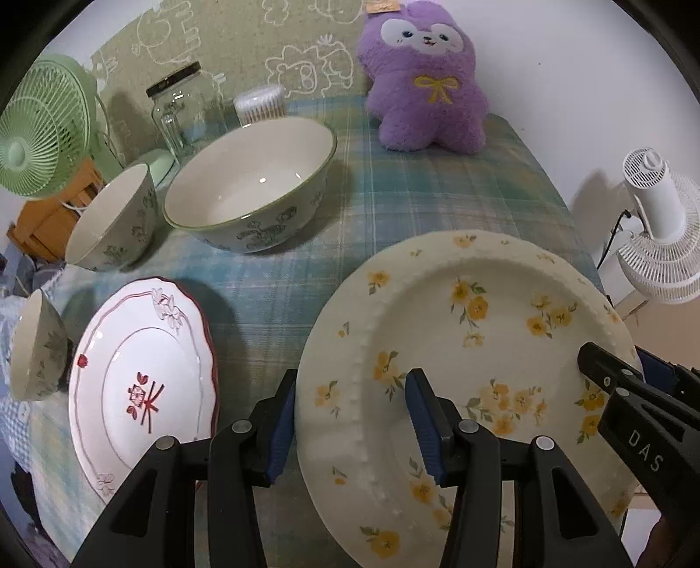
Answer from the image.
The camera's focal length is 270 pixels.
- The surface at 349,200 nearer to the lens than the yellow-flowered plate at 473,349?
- Nope.
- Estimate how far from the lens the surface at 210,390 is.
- 11.9 cm.
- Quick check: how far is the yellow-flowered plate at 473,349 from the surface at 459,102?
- 23.3 cm.
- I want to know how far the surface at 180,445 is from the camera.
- 6.5 cm.
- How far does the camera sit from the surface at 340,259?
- 18.7 cm.
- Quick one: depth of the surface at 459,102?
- 19.2 cm.
